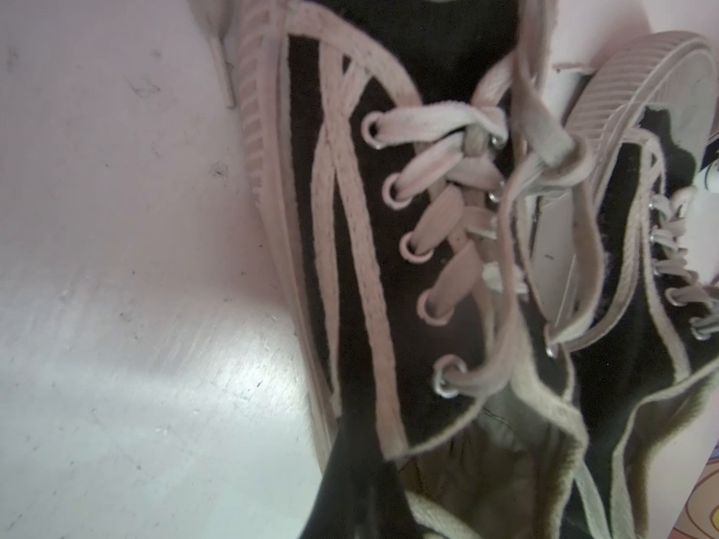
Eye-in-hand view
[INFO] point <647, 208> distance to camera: 0.140 m
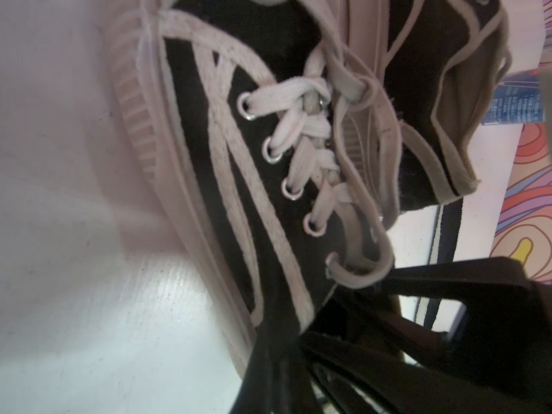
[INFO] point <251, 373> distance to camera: 0.068 m
